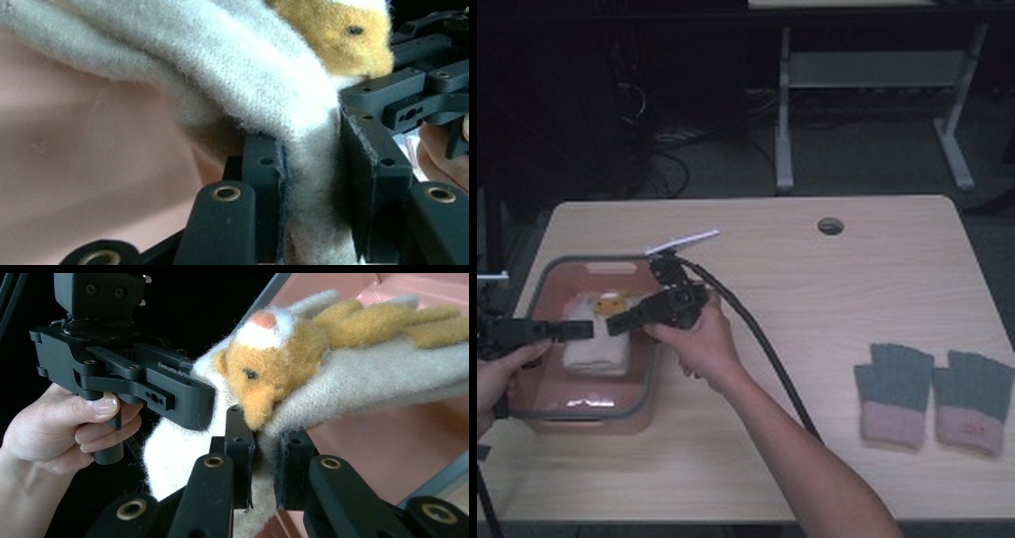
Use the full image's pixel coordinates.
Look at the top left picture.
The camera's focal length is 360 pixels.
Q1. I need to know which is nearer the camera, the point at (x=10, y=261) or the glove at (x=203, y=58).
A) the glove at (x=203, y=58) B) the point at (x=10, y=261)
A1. A

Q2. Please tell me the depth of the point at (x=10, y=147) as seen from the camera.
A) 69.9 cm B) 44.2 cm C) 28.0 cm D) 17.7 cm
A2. D

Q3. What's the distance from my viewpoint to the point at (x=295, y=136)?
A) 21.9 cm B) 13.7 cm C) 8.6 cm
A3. C

